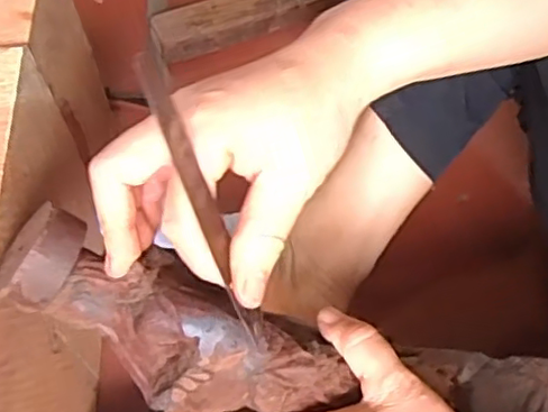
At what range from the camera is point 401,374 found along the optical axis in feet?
1.09

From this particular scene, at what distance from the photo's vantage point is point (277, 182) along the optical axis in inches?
11.50

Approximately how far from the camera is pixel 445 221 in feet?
2.02

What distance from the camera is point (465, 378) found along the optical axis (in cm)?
40.5

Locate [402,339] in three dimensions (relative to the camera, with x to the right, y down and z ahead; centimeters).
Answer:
(10.5, 10.9, 57.0)

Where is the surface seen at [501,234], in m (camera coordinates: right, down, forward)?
(0.198, 0.024, 0.612)

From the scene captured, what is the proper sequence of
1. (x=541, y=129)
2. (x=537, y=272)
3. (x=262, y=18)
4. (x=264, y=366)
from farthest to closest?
(x=262, y=18), (x=537, y=272), (x=541, y=129), (x=264, y=366)

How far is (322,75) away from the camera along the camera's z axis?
0.960 feet

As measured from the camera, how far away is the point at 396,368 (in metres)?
0.34

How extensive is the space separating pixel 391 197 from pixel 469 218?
14.0 centimetres

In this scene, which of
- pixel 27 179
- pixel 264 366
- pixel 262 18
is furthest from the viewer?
pixel 262 18

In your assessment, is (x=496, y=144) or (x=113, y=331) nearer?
(x=113, y=331)

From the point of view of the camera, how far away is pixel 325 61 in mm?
295

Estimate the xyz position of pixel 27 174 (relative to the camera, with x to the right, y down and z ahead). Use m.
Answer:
(-0.136, -0.017, 0.374)

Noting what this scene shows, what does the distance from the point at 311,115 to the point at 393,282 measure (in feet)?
1.07

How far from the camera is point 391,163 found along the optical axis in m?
0.50

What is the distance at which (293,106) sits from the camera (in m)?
0.29

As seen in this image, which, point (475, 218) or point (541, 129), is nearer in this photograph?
point (541, 129)

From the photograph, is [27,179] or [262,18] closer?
[27,179]

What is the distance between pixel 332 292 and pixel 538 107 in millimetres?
189

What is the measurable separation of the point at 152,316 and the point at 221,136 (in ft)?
0.30

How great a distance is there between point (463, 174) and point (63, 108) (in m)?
0.35
